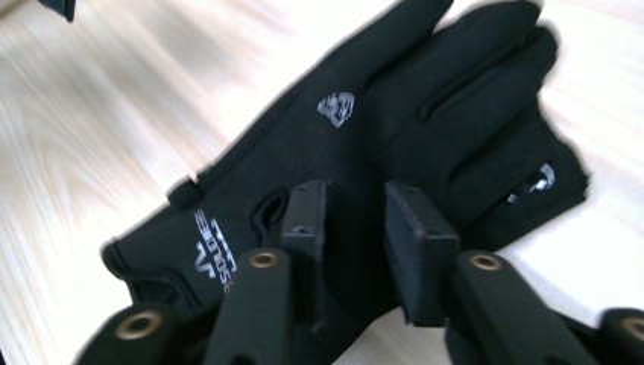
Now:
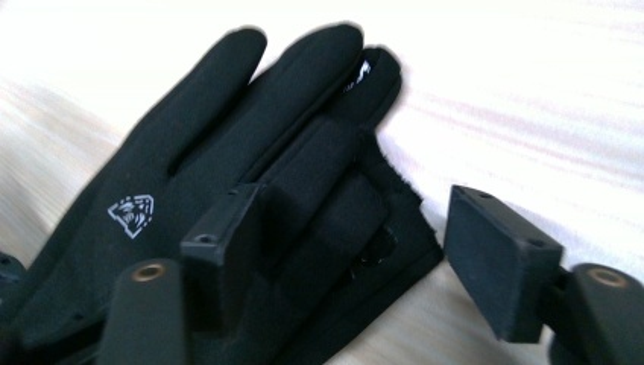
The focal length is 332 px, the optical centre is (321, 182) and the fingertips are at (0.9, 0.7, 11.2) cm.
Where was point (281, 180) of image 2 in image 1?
[462, 110]
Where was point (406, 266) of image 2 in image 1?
[563, 197]
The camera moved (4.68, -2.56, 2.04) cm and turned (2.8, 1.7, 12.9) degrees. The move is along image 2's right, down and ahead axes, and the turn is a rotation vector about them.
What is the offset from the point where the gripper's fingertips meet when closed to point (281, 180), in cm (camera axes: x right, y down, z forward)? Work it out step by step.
Match in image 1: (462, 110)
Lens distortion: small
With the camera's turn undone = (462, 110) rotated by (-2.8, -1.7, -12.9) degrees = (432, 100)
Parallax in x = 432 - 281 = 151 px
Pixels from centre = 432 - 321 = 111 px
Depth = (focal length * move right - pixels from centre * move ahead) / parallax = (332 * 4.68 - 111 * 2.04) / 151 = (1553.76 - 226.44) / 151 = 1327.32 / 151 = 8.8 cm
Right of the camera = (x - centre x) * depth / focal length = (281 - 321) * 8.8 / 332 = -1.1 cm
Down from the camera = (y - centre y) * depth / focal length = (180 - 182) * 8.8 / 332 = -0.1 cm
Offset = (right, down, depth) - fingertips = (-1.1, -0.1, 8.8) - (0.9, 0.7, 11.2) = (-2.0, -0.8, -2.4) cm
Would the fingertips close on that exact spot? maybe
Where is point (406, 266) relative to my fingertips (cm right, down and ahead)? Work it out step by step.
Match in image 1: (563, 197)
Lens distortion: small
With the camera's turn undone = (563, 197) rotated by (-2.8, -1.7, -12.9) degrees = (547, 160)
Parallax in x = 547 - 406 = 141 px
Pixels from centre = 547 - 321 = 226 px
Depth = (focal length * move right - pixels from centre * move ahead) / parallax = (332 * 4.68 - 226 * 2.04) / 141 = (1553.76 - 461.04) / 141 = 1092.72 / 141 = 7.7 cm
Right of the camera = (x - centre x) * depth / focal length = (406 - 321) * 7.7 / 332 = 2.0 cm
Down from the camera = (y - centre y) * depth / focal length = (266 - 182) * 7.7 / 332 = 1.9 cm
Offset = (right, down, depth) - fingertips = (2.0, 1.9, 7.7) - (0.9, 0.7, 11.2) = (1.1, 1.2, -3.5) cm
Would the fingertips close on that exact spot? maybe
